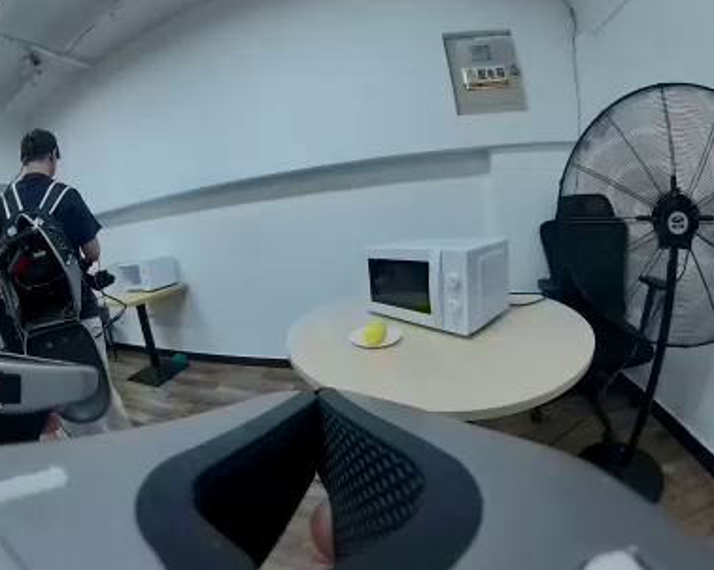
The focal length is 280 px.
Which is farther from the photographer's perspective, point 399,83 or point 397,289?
point 399,83

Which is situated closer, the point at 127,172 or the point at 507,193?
the point at 507,193

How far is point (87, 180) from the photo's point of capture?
2008 millimetres

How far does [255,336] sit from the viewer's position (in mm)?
2211

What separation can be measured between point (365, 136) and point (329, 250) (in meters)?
0.79

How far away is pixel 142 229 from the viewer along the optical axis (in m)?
2.16

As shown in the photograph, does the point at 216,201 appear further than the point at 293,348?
Yes

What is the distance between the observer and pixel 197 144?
5.785ft

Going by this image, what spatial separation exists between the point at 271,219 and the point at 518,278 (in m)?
1.73

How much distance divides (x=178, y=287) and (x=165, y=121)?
1.41 m

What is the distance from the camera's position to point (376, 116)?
1556mm

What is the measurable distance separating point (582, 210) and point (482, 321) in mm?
1201

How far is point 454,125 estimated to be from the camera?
1.51 meters

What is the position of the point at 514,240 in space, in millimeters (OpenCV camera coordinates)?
(991, -258, 1678)

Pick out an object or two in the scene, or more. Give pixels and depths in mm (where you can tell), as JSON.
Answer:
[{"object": "backpack", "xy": [42, 263]}, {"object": "corn cob", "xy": [373, 335], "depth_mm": 828}]

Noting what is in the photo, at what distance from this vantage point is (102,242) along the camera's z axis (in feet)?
7.49

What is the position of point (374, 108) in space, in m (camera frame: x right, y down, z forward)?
(0.131, -1.072, 1.547)

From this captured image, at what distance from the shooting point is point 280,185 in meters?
1.90
